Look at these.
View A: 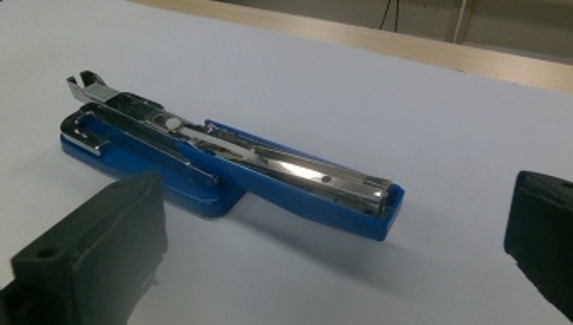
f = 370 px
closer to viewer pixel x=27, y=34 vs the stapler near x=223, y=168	The stapler near x=223, y=168.
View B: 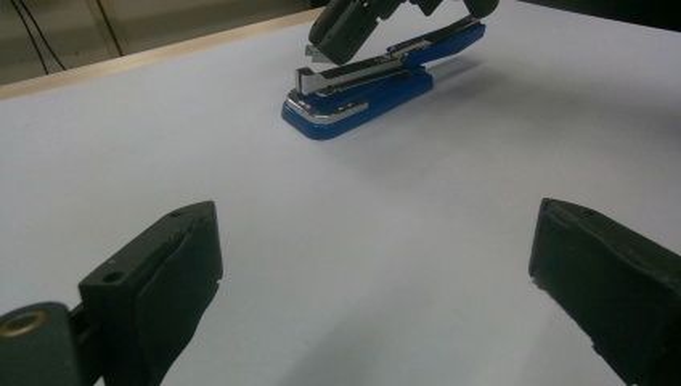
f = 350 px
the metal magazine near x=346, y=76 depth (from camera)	26 centimetres.
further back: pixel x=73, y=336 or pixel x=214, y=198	Pixel x=214, y=198.
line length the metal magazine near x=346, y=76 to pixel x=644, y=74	31 centimetres.
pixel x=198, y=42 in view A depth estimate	35 centimetres.
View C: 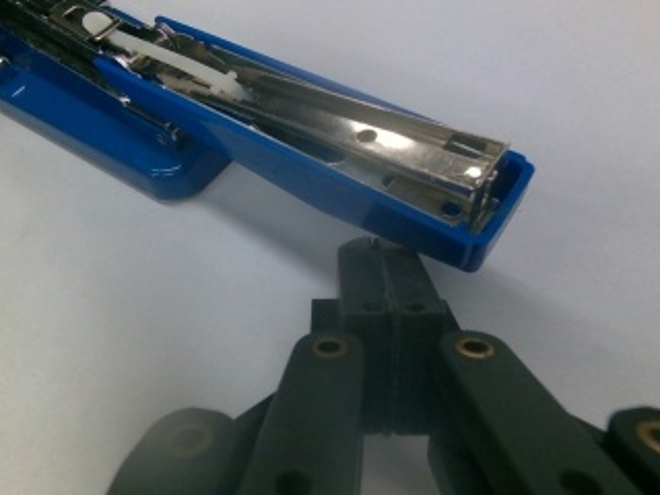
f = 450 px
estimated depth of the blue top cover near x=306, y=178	10 centimetres.
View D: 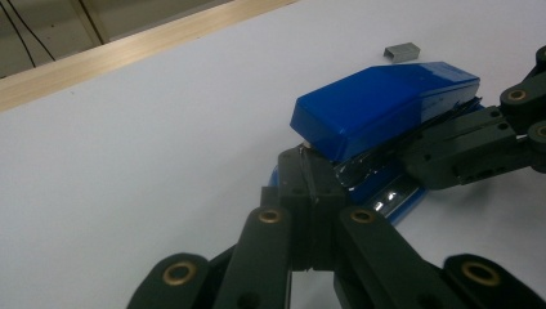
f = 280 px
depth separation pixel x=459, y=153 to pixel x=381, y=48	13 centimetres.
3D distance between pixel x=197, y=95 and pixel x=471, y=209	18 centimetres.
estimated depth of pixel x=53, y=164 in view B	23 centimetres.
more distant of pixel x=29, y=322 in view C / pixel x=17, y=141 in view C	Pixel x=17, y=141 in view C.
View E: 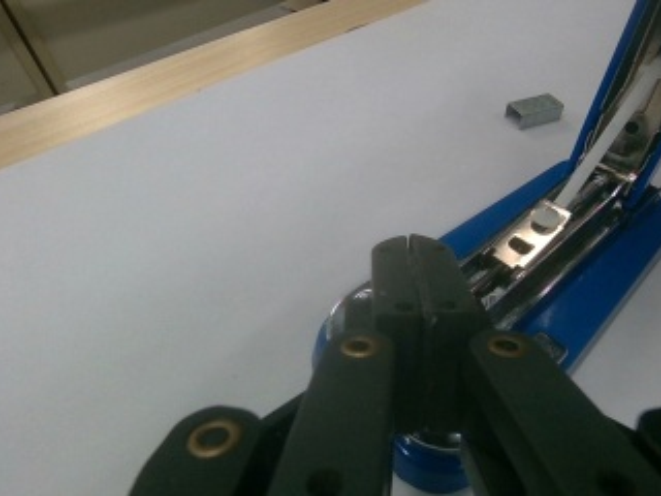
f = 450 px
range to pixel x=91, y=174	20 centimetres.
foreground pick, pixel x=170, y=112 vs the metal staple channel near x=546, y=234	The metal staple channel near x=546, y=234.
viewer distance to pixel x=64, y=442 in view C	10 centimetres.
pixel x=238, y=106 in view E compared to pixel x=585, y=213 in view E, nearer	Pixel x=585, y=213 in view E.
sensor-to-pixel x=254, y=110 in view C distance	10 centimetres.
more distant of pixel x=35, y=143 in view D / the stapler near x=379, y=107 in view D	Pixel x=35, y=143 in view D.
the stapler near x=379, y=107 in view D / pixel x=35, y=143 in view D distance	20 centimetres.
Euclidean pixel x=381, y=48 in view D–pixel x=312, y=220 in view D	21 centimetres.
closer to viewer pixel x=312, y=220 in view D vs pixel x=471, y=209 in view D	Pixel x=312, y=220 in view D.
